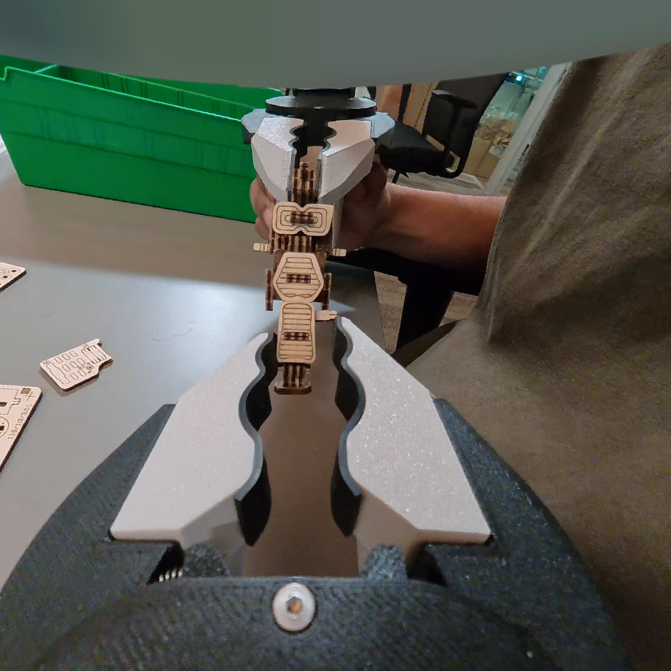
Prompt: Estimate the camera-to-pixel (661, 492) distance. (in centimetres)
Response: 11.4 centimetres

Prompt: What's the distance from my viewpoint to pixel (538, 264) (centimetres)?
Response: 18.8 centimetres

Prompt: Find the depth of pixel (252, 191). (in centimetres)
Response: 26.4 centimetres

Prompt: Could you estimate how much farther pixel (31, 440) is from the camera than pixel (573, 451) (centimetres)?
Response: 2.3 centimetres

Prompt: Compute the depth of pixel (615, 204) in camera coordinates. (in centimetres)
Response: 15.3 centimetres

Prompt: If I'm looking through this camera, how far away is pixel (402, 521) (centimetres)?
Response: 6.4 centimetres

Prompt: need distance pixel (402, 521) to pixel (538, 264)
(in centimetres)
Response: 16.5 centimetres

